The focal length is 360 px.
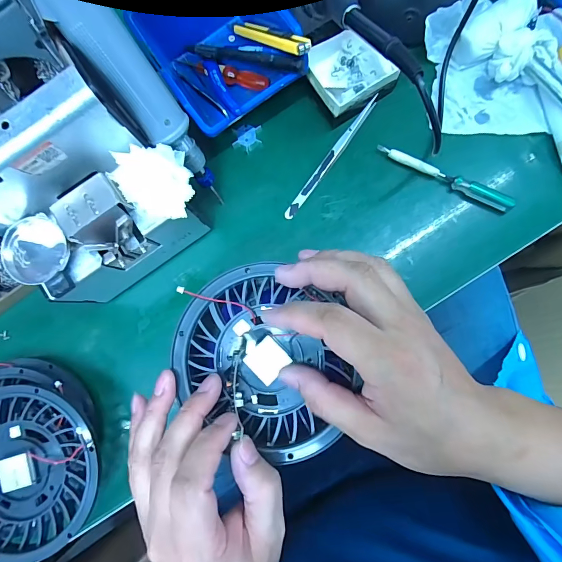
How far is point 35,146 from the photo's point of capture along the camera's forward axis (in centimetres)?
20.9

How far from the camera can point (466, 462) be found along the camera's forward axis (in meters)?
0.202

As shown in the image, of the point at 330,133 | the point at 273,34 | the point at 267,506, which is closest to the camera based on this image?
the point at 267,506

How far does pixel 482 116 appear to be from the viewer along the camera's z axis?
1.073 ft

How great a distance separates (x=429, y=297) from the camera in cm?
31.7

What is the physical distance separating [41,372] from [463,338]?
0.434 meters

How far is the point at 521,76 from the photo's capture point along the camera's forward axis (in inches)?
12.80

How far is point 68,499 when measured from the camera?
28.9cm

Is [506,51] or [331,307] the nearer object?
[331,307]

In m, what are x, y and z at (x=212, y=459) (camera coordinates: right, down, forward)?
(-0.040, 0.104, 0.207)

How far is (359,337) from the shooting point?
0.644 feet

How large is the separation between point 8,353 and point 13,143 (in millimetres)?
234

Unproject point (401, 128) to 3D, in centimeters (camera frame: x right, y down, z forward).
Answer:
(11.3, -14.3, 33.4)

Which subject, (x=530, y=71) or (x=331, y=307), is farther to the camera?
(x=530, y=71)

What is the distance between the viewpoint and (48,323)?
356 millimetres

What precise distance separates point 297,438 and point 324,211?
19.7 centimetres

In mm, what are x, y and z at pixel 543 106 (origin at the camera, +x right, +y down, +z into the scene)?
(235, -156, 319)

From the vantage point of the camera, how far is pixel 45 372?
31.4 centimetres

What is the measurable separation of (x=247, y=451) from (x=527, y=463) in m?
0.165

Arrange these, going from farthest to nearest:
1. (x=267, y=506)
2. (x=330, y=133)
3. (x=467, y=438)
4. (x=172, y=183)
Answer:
(x=330, y=133), (x=172, y=183), (x=267, y=506), (x=467, y=438)

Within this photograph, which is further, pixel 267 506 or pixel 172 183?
pixel 172 183

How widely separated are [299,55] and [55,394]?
336mm

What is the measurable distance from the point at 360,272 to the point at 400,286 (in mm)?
36
